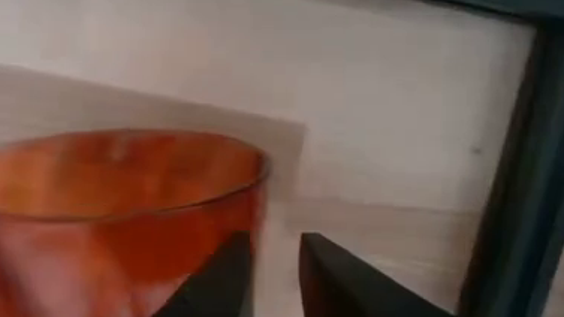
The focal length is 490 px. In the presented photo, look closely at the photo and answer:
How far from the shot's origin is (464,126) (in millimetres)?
193

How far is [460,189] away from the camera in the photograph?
197 mm

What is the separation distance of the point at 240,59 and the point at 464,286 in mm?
128

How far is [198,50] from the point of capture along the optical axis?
6.85 inches

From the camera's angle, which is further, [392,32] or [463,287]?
[463,287]

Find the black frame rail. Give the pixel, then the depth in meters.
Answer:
(525, 196), 0.188 meters

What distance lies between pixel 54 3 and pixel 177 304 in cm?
13.8

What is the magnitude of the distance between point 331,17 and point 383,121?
4.4cm

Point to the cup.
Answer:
(99, 247)

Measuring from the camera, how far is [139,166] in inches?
6.44

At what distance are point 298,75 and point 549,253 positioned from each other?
0.12 meters

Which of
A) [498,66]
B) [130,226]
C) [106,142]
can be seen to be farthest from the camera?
[498,66]

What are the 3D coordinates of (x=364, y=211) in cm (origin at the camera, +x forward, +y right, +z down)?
(19.3, 3.1, 2.1)

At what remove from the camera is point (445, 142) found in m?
0.19

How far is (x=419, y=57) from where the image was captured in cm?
18.7

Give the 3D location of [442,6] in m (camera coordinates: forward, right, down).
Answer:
(0.186, 0.058, -0.056)

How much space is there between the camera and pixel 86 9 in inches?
6.52

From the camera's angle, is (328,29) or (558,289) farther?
(558,289)

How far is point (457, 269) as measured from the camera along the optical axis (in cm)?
20.3
